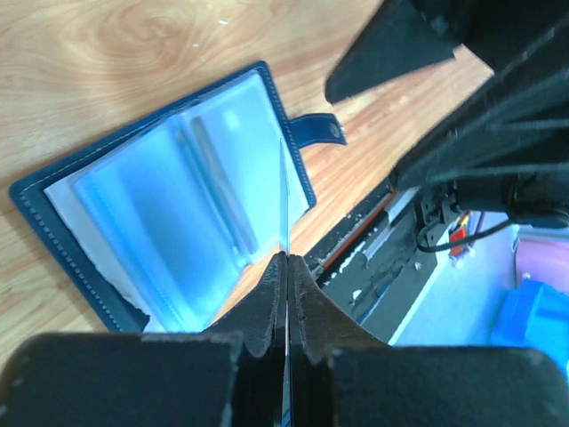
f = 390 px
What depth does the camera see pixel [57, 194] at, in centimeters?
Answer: ~14.9 cm
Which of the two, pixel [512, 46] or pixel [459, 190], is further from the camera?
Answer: pixel [459, 190]
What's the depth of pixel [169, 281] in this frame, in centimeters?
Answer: ~17.7 cm
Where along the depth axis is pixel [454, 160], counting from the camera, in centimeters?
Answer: ~13.8 cm
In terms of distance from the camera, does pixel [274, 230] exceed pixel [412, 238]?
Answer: no
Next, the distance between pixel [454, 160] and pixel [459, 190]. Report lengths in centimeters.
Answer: ~34.2 cm
